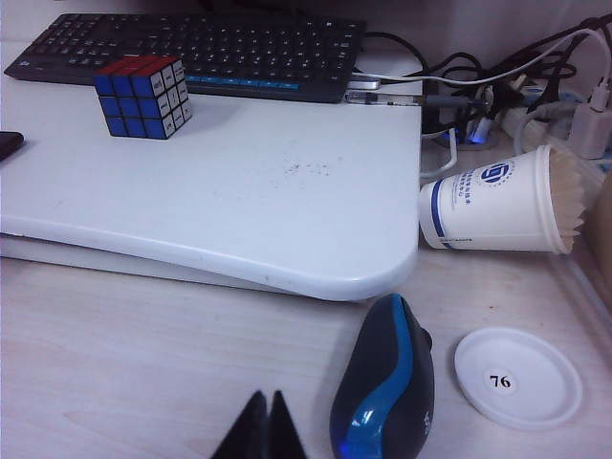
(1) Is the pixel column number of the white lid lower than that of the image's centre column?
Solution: No
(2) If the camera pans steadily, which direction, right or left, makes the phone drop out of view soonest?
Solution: Right
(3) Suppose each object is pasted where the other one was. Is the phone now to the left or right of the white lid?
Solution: Right
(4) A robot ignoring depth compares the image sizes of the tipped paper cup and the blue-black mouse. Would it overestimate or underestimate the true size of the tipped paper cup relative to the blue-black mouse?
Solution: Underestimate
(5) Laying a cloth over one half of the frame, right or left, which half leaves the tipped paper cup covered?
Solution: Right
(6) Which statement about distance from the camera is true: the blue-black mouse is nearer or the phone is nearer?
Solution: The blue-black mouse is nearer
